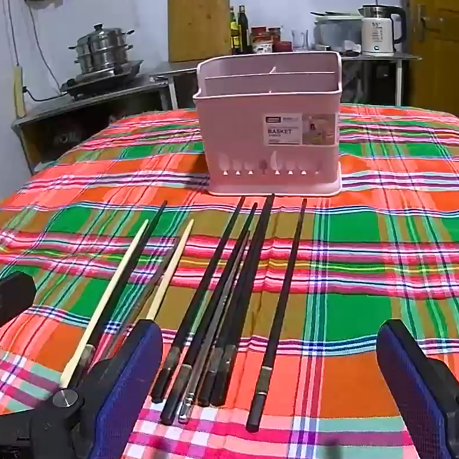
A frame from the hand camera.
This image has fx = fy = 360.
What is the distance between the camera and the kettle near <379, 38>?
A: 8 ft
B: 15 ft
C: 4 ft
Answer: C
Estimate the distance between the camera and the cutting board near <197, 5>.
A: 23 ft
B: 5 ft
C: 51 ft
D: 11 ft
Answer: B
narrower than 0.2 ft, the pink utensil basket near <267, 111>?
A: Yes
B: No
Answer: B
